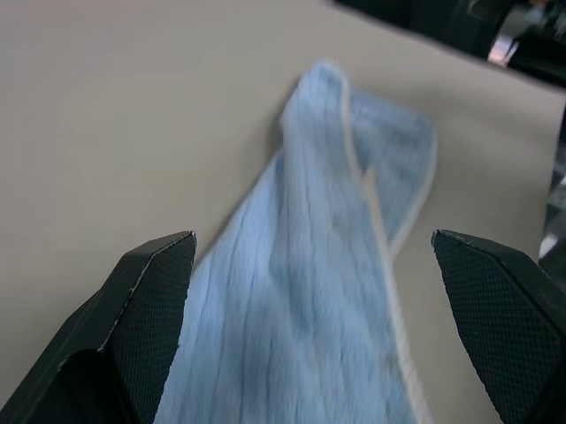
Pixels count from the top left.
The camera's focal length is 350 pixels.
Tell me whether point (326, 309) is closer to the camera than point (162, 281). No.
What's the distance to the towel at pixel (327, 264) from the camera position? 197 millimeters.
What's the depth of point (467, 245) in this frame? 83 millimeters.
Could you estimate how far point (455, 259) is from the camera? 90 millimeters.
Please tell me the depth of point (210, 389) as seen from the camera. 144 millimeters.
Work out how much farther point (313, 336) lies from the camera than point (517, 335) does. 104 millimeters.
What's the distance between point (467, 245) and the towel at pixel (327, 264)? 117 millimeters.
